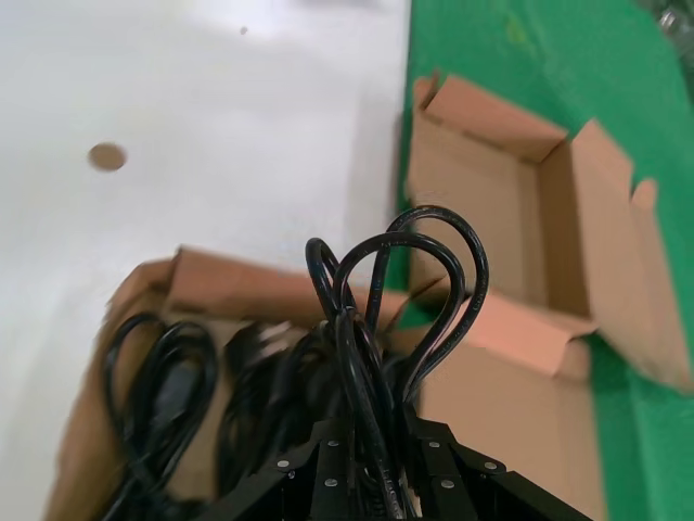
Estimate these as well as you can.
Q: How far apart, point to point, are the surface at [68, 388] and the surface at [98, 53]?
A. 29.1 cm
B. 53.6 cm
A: A
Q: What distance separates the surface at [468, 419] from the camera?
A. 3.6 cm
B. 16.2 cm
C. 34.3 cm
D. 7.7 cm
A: C
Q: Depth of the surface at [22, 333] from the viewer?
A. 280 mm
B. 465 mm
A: A
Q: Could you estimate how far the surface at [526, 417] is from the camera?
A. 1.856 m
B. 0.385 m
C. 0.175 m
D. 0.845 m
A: B
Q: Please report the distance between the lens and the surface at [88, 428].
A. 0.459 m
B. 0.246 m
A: B
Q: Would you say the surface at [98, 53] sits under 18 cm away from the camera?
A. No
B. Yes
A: A
